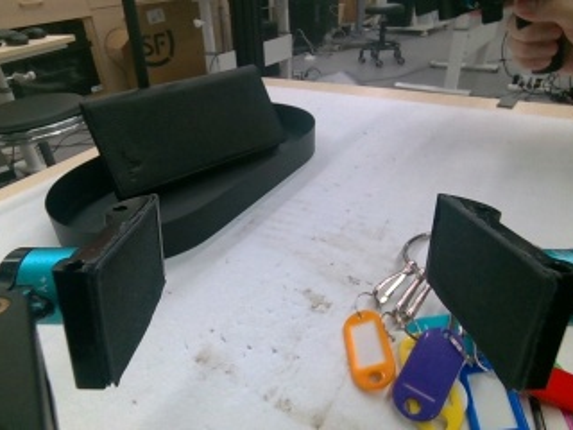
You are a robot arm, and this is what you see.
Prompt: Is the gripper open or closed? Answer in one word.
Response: Open

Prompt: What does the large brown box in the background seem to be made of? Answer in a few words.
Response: Brown cardboard

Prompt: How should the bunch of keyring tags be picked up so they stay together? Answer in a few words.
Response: Grip the large metal ring

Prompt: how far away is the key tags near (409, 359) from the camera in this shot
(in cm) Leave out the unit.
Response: 19.1

